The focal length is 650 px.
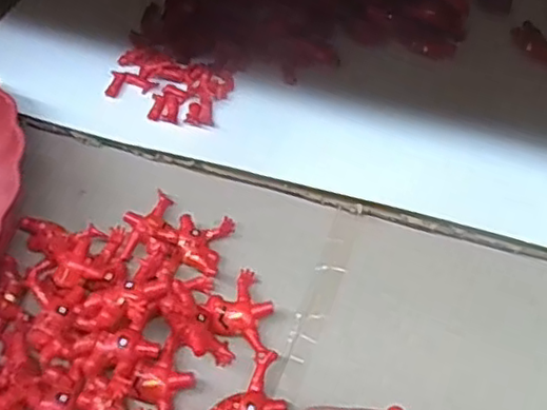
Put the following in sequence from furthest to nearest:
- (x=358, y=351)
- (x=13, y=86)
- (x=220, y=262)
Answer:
1. (x=13, y=86)
2. (x=220, y=262)
3. (x=358, y=351)

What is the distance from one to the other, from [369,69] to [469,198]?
0.115 m

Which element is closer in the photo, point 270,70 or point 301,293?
point 301,293

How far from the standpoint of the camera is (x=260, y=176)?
41.0cm

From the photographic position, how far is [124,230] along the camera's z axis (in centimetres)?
40.0

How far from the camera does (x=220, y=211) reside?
0.411 metres

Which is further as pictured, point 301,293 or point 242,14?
point 242,14

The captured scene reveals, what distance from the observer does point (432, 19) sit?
0.431m

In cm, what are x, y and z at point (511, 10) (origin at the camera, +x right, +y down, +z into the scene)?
(17.2, -14.0, 43.7)

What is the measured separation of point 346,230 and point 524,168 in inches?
4.57

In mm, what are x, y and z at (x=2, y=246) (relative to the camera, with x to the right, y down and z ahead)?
(-134, 18, 363)

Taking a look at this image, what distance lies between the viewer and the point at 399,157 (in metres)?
0.405

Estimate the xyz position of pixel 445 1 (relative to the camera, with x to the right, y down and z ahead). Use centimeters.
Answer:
(12.0, -14.3, 43.3)

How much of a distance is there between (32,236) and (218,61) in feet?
0.511

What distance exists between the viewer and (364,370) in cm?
34.8

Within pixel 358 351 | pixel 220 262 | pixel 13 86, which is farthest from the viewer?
pixel 13 86

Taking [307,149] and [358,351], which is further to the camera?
[307,149]

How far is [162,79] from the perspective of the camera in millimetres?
444

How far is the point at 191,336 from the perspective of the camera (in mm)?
347

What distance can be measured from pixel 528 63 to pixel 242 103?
7.66 inches

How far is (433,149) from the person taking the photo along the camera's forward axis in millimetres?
404

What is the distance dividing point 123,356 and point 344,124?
18.4 centimetres

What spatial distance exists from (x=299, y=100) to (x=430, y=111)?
87 millimetres
